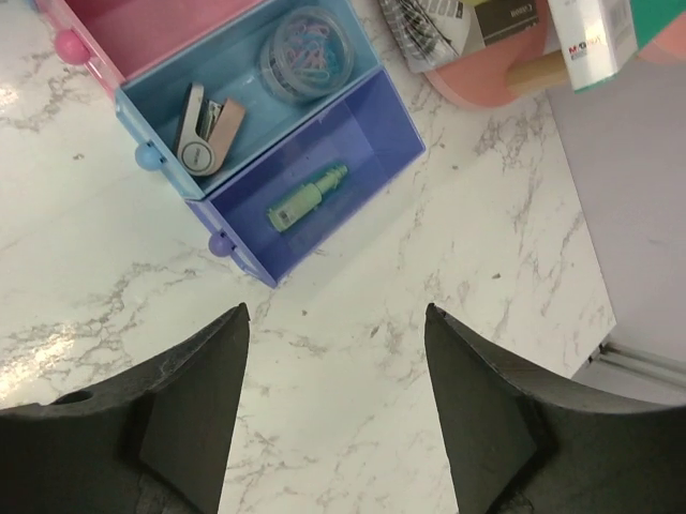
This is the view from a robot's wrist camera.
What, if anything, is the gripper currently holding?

Nothing

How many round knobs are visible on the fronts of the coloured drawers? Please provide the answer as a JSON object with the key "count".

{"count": 3}

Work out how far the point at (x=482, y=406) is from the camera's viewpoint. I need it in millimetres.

89 mm.

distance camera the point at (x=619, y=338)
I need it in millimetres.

647 mm.

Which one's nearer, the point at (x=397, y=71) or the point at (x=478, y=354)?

The point at (x=478, y=354).

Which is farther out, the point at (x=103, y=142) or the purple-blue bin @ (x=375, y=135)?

The purple-blue bin @ (x=375, y=135).

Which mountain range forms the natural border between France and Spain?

The Pyrenees form the natural border between France and Spain.

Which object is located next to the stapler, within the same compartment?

A round, clear container of colourful clips

